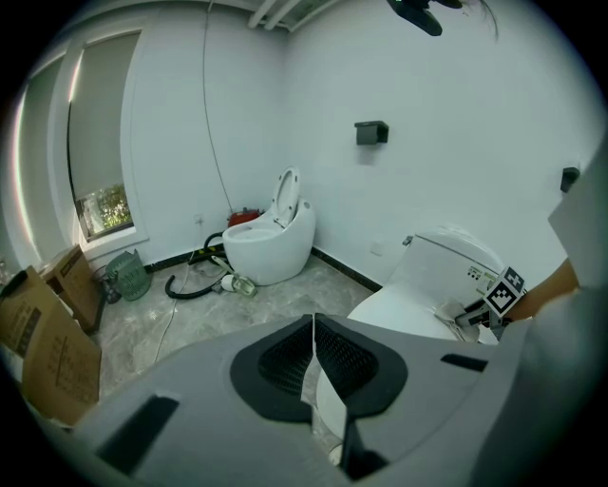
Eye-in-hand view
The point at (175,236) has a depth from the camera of 107.1 cm.
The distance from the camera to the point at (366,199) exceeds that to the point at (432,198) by 29.5 cm.
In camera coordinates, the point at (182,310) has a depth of 72.7 cm.
